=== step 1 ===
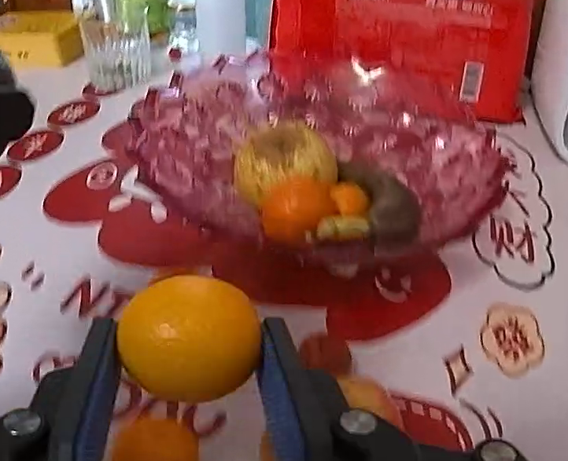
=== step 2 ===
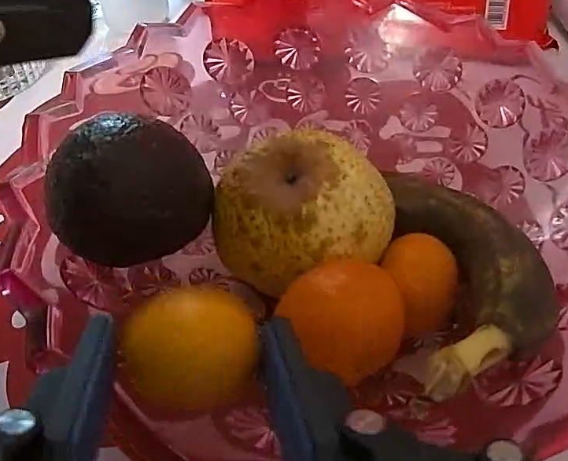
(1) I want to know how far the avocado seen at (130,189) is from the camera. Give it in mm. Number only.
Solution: 146
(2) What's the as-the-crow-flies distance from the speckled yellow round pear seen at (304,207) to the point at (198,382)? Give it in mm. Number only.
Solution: 77
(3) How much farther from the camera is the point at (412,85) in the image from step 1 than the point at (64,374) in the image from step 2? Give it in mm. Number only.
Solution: 322
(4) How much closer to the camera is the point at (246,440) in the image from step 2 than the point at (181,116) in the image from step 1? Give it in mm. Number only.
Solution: 247
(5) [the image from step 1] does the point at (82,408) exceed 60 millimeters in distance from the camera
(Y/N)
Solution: Y
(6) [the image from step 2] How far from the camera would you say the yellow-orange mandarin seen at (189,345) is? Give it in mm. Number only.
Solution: 105
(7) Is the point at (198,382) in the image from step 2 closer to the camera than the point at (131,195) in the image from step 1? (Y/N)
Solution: Y
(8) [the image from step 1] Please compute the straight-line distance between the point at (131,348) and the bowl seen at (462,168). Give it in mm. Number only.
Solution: 305
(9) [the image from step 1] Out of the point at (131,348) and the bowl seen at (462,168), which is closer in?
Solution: point at (131,348)
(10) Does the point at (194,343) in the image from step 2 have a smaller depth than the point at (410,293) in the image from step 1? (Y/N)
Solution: Y
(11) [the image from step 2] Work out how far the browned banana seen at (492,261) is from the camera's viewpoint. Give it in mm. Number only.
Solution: 158
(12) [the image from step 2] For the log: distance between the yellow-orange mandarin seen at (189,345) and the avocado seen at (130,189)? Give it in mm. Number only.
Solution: 64
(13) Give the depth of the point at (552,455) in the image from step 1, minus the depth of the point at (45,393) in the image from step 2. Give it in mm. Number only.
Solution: 145
